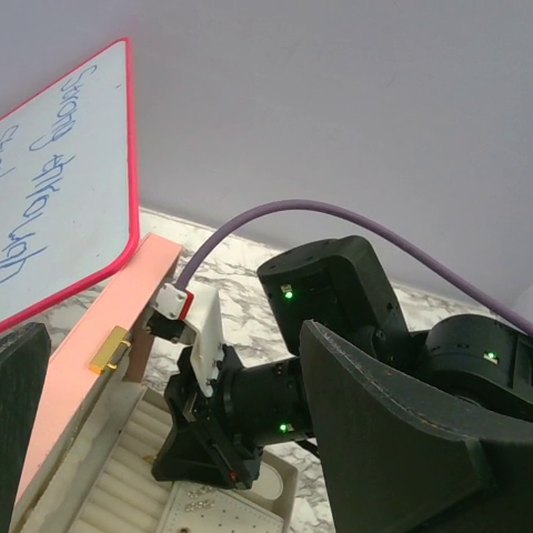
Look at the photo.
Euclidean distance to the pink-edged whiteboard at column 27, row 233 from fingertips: 290 millimetres.
